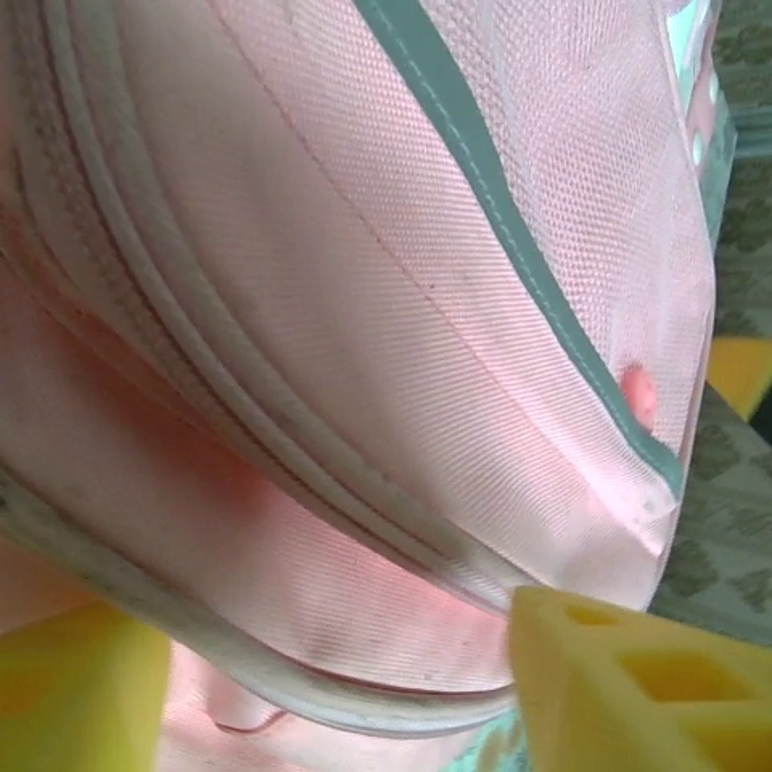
Your fingertips get to the backpack @ [291, 314] if you move the hand 0.01m left, 0.04m up and 0.01m forward.
